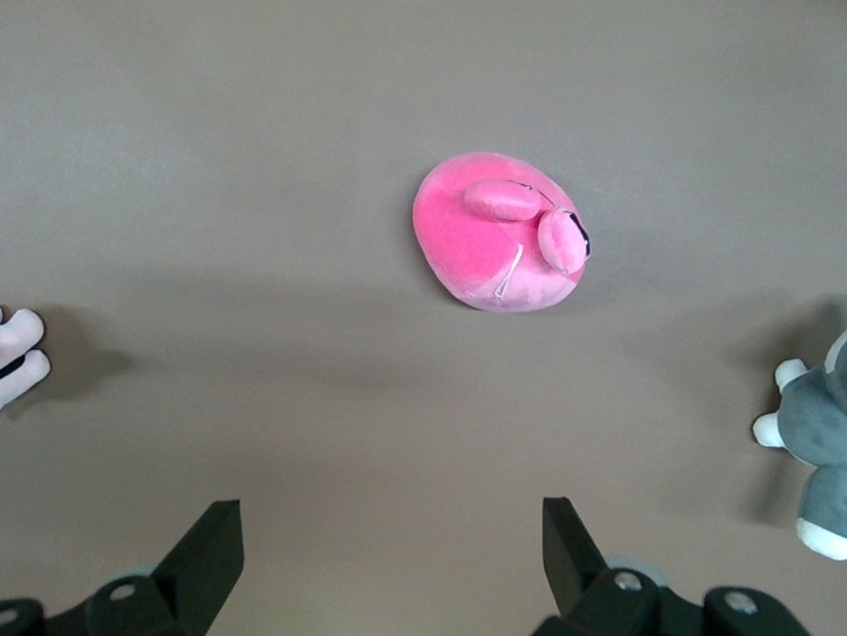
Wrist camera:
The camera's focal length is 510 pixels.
### How broad is the pink toy at (x=500, y=235)?
15.6 centimeters.

